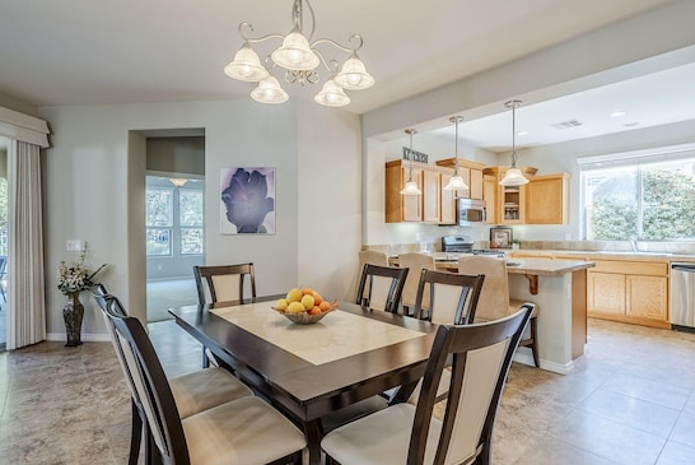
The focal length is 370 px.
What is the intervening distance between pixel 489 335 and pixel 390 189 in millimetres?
3951

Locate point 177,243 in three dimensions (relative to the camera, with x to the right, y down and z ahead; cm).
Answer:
(-429, 29, 957)

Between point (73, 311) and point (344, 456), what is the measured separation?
402cm

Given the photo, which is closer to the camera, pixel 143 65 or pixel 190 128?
pixel 143 65

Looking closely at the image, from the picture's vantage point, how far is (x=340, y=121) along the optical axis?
447 cm

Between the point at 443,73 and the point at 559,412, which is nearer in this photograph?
the point at 559,412

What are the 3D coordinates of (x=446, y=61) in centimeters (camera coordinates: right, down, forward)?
(84, -145, 312)

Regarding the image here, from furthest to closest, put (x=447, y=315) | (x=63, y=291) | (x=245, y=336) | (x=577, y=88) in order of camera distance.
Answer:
1. (x=63, y=291)
2. (x=577, y=88)
3. (x=447, y=315)
4. (x=245, y=336)

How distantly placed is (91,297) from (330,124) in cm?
338

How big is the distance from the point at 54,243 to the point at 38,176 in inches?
29.9

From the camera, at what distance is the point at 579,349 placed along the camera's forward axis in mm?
3491

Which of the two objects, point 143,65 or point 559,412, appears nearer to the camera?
point 559,412

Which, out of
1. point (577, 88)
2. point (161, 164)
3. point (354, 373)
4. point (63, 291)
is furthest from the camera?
point (161, 164)

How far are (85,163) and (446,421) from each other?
4768 mm

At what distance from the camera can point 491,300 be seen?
3.13 m

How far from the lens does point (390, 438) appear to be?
139 centimetres

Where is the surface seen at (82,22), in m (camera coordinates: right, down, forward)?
(-1.82, -1.44, 2.60)

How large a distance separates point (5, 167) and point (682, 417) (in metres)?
6.32

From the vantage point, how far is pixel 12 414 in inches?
103

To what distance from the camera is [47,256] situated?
4330 mm

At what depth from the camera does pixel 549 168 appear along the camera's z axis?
6.32 meters

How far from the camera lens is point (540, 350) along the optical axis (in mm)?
3345

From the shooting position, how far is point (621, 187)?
5.62m
